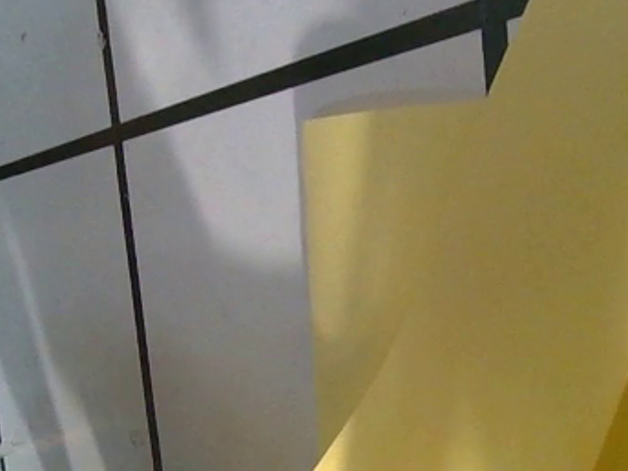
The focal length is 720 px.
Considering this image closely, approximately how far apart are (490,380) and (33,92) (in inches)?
6.10

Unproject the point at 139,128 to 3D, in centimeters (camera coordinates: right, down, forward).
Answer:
(-3.6, -2.2, 16.0)

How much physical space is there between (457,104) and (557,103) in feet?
0.065

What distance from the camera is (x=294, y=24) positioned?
0.121 m

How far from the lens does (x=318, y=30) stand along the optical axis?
0.385ft

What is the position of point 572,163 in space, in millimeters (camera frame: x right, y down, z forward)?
(29, -8, 78)

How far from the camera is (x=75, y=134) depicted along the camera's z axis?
0.182 m

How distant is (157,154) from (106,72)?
0.027 meters

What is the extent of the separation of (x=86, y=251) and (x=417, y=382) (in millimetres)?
114

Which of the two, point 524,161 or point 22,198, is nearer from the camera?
point 524,161

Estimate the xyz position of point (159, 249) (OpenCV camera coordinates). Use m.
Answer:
(-0.032, 0.003, 0.158)

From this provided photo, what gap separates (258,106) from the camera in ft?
0.426

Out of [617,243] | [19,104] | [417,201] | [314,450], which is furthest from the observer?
[19,104]

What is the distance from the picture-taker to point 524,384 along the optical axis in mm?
82

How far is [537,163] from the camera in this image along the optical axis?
82 millimetres

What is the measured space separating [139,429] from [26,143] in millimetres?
84

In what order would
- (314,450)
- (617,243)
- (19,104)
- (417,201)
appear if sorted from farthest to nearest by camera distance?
(19,104) → (314,450) → (417,201) → (617,243)

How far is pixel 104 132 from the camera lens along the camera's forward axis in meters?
0.171

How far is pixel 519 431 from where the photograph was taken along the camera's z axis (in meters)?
0.083

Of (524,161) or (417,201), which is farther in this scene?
(417,201)

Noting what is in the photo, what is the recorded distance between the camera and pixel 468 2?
0.096 meters

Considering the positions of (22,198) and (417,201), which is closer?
(417,201)

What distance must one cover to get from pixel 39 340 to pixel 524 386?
0.534 ft
